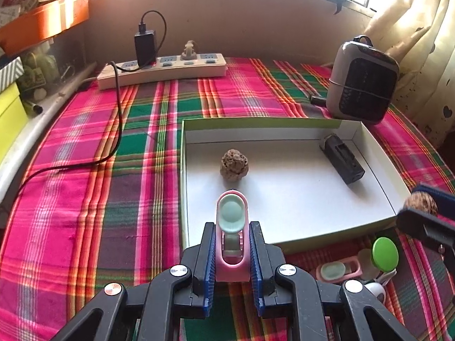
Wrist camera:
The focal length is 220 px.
(1) Determine whether the walnut at (234, 168) is narrower than 10 millimetres. Answer in JSON.
Solution: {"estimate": false}
(2) I want the one farther from the camera, the white power strip or the walnut at (234, 168). Answer in JSON.
Solution: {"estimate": "white power strip"}
(3) Any idea how far the box at (304, 207) is from the white power strip at (208, 65)? I need it in millimetres. No need to be exact. Answer in JSON.
Solution: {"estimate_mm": 304}
